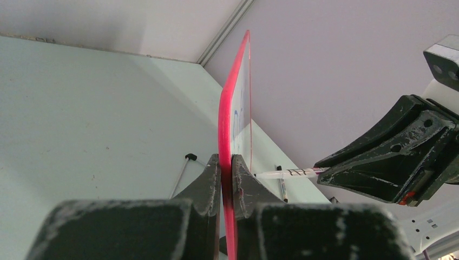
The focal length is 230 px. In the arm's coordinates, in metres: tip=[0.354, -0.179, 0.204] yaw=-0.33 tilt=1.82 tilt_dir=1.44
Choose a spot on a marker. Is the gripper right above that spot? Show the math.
Marker: pixel (309, 173)
Going straight down, the gripper lands: below the image
Offset right in the image: about 0.115 m
Offset up in the image: about 0.072 m
Image right, in the arm's axes = (cos(yaw), sin(yaw)) = (cos(-0.33), sin(-0.33)) = (0.946, -0.324)
Image up, in the arm's axes = (-sin(yaw), cos(yaw)) = (0.324, 0.946)
Move = offset right * image right + offset up * image up = 0.115 * (0.946, -0.324) + 0.072 * (0.324, 0.946) = (0.132, 0.031) m
New position = tip + move = (0.354, -0.179) + (0.132, 0.031) = (0.486, -0.148) m
Distance to move = sqrt(0.132^2 + 0.031^2) = 0.136 m
Lined up (within 0.02 m)? 0.136 >= 0.02, so no
